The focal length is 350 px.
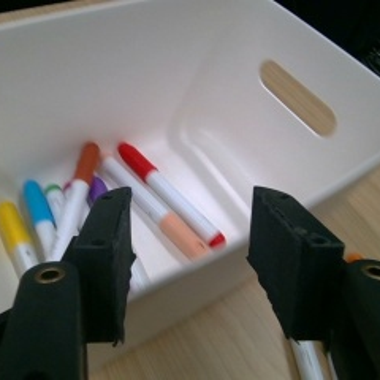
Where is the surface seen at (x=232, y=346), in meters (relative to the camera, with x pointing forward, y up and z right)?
(0.259, -0.116, 0.031)

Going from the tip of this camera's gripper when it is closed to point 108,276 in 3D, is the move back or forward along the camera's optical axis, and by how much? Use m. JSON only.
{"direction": "back", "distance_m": 0.041}

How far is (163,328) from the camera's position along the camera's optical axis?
9.77 inches

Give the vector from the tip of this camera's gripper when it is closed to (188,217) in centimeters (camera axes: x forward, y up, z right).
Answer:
(18.0, -1.7, -0.1)

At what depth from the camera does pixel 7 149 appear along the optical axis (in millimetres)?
256

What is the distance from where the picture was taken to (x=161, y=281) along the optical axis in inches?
4.74

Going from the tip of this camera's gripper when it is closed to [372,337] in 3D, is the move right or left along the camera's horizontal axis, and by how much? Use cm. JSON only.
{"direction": "right", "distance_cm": 3.0}

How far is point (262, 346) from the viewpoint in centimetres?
26.3

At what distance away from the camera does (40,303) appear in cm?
5.8

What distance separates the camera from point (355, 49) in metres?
1.628

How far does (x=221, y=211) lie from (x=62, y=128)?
157 millimetres

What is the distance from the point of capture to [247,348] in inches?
10.23

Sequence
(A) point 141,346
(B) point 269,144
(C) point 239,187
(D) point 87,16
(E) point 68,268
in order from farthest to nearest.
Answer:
(C) point 239,187 > (B) point 269,144 > (A) point 141,346 > (D) point 87,16 > (E) point 68,268

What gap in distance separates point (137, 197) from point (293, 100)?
0.246 metres

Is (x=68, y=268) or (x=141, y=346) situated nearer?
(x=68, y=268)

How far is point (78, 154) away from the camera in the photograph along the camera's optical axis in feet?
1.004

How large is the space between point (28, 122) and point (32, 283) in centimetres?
22.0

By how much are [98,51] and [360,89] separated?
0.179 metres

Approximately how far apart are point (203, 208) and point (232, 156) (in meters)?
0.064

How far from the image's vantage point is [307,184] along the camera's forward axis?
291 millimetres

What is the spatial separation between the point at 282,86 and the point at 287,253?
0.407 meters

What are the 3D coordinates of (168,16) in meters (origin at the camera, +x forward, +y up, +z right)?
(0.255, 0.130, -0.016)

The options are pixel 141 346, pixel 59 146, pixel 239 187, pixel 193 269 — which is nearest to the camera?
pixel 193 269

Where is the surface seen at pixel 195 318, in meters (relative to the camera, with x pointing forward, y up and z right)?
(0.265, -0.099, 0.004)

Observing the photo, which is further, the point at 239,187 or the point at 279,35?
the point at 239,187

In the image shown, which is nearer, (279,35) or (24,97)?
(24,97)

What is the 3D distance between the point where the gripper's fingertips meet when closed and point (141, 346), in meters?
0.175
